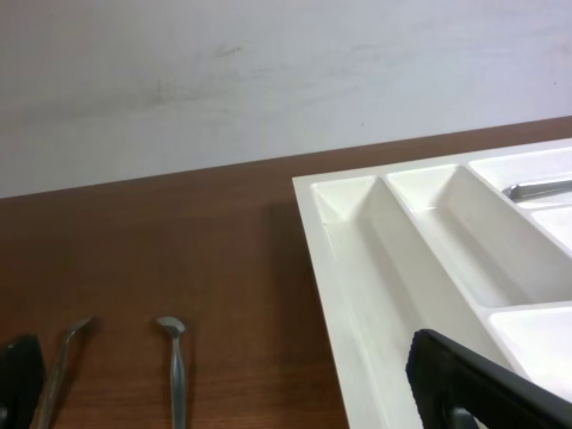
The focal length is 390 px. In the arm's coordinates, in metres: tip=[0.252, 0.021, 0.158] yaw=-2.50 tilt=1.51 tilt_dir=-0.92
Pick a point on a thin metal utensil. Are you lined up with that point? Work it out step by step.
Thin metal utensil: at (171, 323)
Spot straight below the gripper: below the picture
Offset right in the picture ≈ -0.077 m
Offset up in the picture ≈ 0.177 m
Picture right, in the arm's axes = (cos(yaw), sin(yaw)) = (cos(-2.50), sin(-2.50)) = (-0.801, -0.598)
Picture up, in the arm's axes = (-sin(yaw), cos(yaw)) = (0.598, -0.801)
Move = offset right * picture right + offset up * picture up = -0.077 * (-0.801, -0.598) + 0.177 * (0.598, -0.801) = (0.168, -0.096) m
New position = tip + move = (0.252, 0.021) + (0.168, -0.096) = (0.420, -0.075) m
Length of the move = sqrt(0.168^2 + (-0.096)^2) = 0.193 m
Lined up (within 0.02 m)? 0.193 >= 0.02, so no
